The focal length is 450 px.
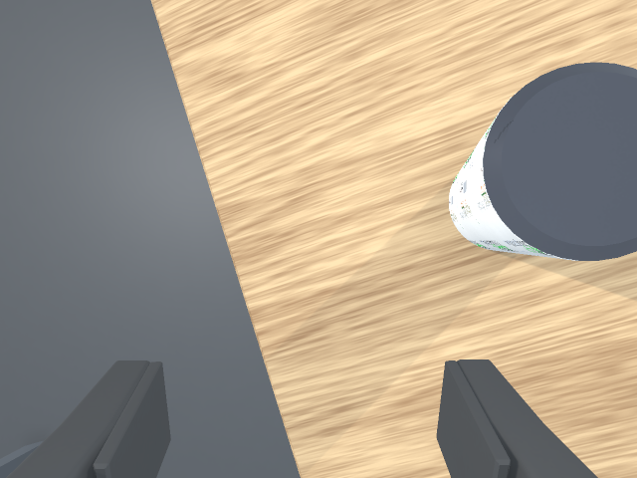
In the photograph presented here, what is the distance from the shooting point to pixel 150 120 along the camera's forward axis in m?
1.33

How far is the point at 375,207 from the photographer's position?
262mm

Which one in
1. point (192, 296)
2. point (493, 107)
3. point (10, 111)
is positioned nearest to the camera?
point (493, 107)

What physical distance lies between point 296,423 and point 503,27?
254 millimetres

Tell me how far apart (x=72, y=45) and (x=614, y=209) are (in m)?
1.62

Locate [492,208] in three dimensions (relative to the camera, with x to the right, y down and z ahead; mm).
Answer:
(49, -9, 128)

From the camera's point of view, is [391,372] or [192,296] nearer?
[391,372]

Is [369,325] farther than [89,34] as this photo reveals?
No

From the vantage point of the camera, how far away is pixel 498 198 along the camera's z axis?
0.12m

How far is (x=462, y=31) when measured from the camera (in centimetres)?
25.2

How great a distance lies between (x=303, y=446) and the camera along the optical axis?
0.887 feet

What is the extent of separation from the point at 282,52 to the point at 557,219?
207mm

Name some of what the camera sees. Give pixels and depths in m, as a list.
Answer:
- can (556,168): 0.119 m

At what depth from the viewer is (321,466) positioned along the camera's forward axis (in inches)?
10.55

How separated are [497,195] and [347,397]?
0.18 metres

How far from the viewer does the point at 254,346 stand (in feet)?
4.13

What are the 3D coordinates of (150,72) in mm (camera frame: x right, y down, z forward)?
(-490, -487, 1327)

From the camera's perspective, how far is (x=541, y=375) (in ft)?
0.80
